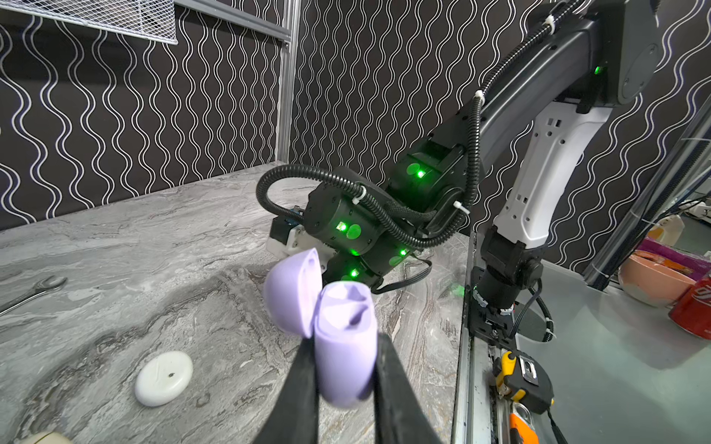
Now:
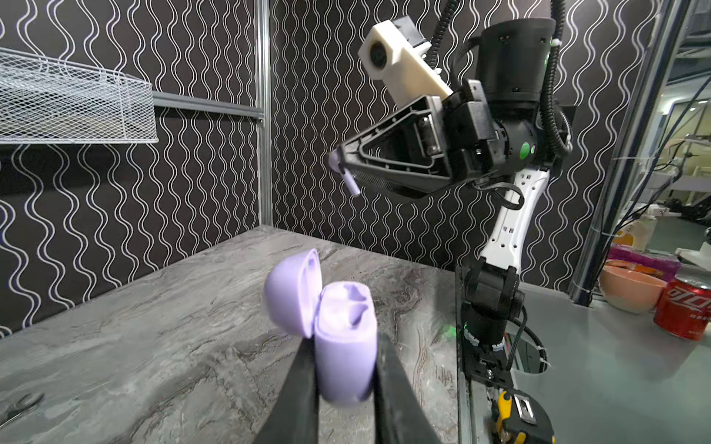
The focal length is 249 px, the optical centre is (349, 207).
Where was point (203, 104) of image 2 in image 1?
[226, 12]
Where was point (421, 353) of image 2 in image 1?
[427, 304]
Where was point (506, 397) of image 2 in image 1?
[510, 357]
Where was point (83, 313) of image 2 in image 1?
[102, 214]
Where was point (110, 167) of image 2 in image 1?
[127, 68]
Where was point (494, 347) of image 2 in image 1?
[502, 311]
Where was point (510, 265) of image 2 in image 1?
moved
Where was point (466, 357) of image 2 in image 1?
[471, 316]
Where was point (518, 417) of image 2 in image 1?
[520, 375]
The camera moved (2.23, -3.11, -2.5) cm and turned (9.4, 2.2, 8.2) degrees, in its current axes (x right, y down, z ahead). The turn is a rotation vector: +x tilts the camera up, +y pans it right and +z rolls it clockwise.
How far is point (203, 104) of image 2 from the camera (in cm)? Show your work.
Same point in image 1: (226, 12)
Lens distortion: small, but non-square pixels can throw off triangulation
Depth ≈ 69.0 cm
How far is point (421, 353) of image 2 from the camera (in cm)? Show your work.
Same point in image 1: (427, 304)
Lens distortion: small, but non-square pixels can throw off triangulation
Depth ≈ 44.8 cm
